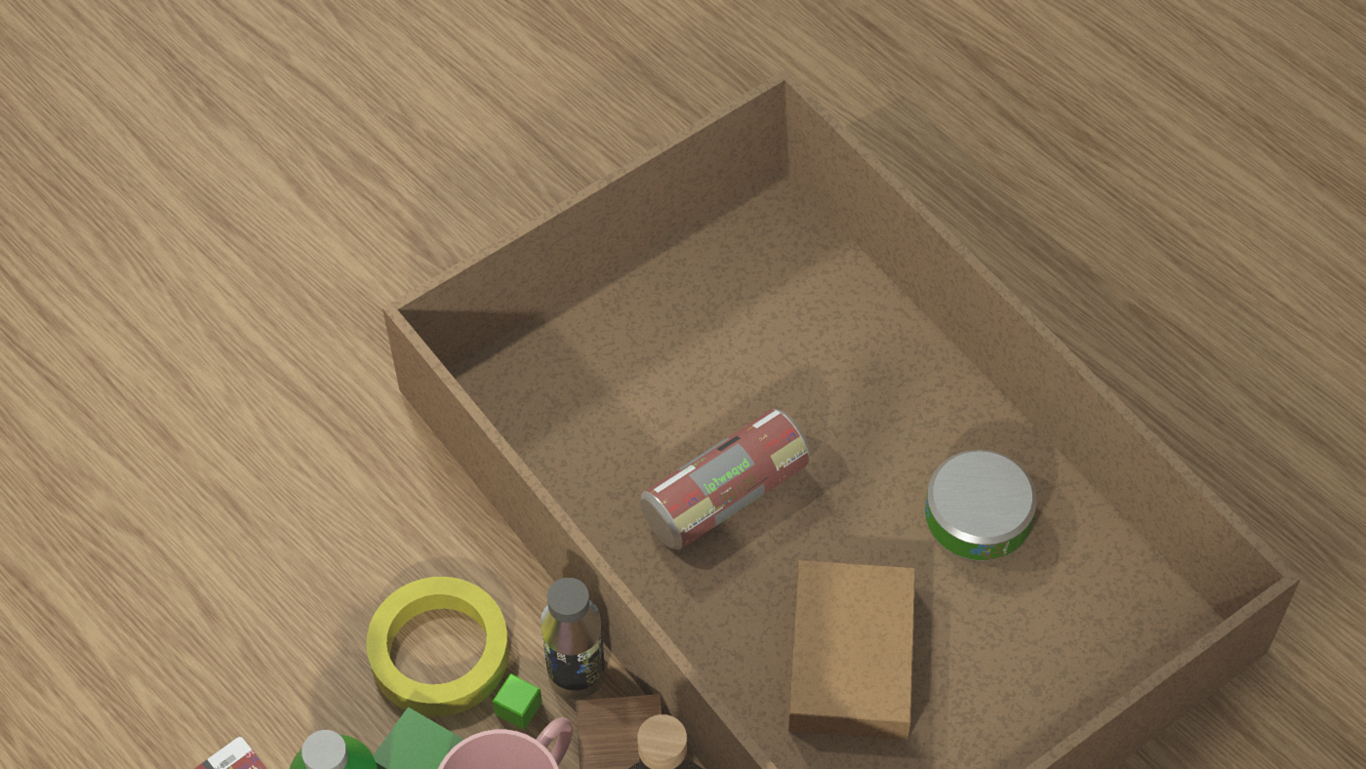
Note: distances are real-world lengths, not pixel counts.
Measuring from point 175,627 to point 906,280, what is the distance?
65.7 centimetres

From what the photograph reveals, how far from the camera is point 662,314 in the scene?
6.390 feet

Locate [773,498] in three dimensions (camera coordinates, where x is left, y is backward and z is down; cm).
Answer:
(-7.2, -185.1, 9.0)

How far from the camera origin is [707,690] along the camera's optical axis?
1633 millimetres

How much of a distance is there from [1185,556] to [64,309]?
94.4 centimetres

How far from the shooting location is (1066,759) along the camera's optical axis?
161.8 cm

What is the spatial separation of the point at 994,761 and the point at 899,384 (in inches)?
13.30

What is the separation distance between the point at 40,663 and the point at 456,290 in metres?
0.429

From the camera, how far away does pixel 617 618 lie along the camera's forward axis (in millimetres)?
1713

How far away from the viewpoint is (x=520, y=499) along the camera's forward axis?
176.7 centimetres

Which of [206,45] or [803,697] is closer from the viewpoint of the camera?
[803,697]

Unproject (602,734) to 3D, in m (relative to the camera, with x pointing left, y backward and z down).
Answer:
(0.059, -1.702, 0.256)

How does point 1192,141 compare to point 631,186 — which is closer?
point 631,186

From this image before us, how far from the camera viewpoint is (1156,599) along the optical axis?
179.9 centimetres

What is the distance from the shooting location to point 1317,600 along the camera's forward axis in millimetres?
1800

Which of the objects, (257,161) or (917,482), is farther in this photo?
(257,161)

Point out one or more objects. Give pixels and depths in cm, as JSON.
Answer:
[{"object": "bottle", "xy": [573, 640], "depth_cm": 168.4}]

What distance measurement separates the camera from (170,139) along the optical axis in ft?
6.754
